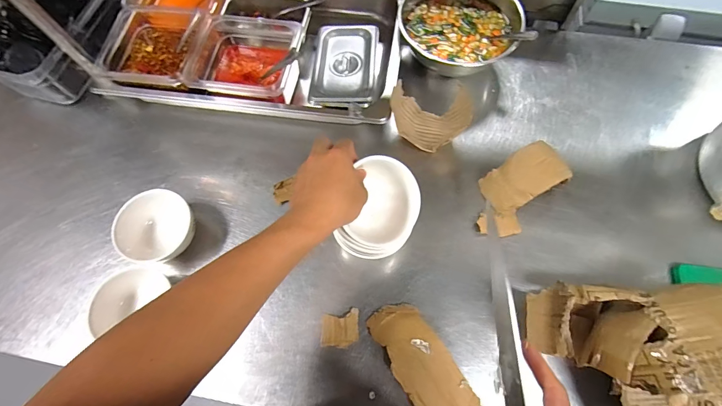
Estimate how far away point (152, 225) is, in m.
0.50
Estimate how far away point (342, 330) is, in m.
0.49
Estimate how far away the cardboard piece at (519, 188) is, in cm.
52.4
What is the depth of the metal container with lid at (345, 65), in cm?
62.3
